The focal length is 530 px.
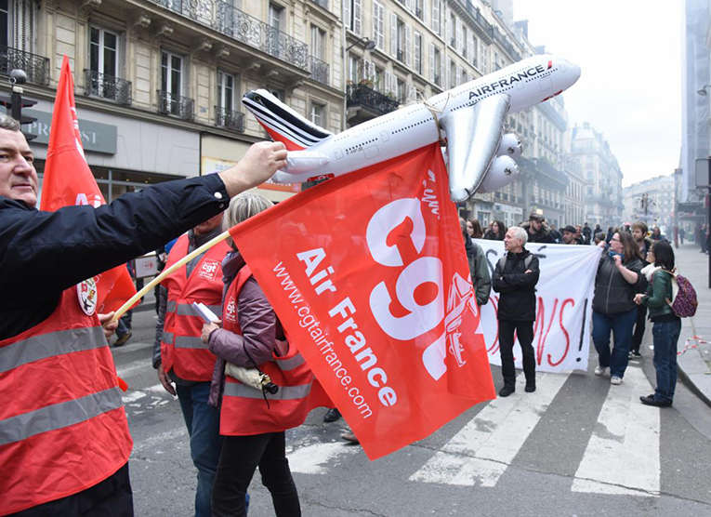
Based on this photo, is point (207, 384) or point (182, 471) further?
point (182, 471)

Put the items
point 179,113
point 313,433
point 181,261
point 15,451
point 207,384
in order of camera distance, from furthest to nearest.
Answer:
point 179,113 → point 313,433 → point 207,384 → point 181,261 → point 15,451

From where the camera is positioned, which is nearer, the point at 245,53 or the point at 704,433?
the point at 704,433

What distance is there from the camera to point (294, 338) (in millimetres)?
2139

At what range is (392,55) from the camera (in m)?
28.3

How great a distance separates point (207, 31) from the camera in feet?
55.7

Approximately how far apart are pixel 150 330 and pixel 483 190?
8.67 meters

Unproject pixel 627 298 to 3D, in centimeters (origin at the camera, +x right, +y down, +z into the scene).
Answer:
(325, 48, 631)

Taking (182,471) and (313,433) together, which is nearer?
(182,471)

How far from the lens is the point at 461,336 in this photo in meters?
2.39

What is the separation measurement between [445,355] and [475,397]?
0.75 feet

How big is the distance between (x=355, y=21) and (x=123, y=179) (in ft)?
48.4

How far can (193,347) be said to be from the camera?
2.82 metres

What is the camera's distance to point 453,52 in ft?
117

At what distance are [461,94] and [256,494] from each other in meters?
2.87

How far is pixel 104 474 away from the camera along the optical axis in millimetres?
1566

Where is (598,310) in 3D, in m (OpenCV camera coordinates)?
(2.97, 0.63, 6.48)

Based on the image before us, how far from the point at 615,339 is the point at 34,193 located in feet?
21.2

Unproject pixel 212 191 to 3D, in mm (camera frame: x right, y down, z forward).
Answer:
(-397, -187, 1468)

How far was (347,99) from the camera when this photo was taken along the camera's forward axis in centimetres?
2452

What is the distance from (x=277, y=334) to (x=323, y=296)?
1.49ft

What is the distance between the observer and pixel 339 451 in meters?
4.30

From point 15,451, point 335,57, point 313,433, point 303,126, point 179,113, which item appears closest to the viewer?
point 15,451
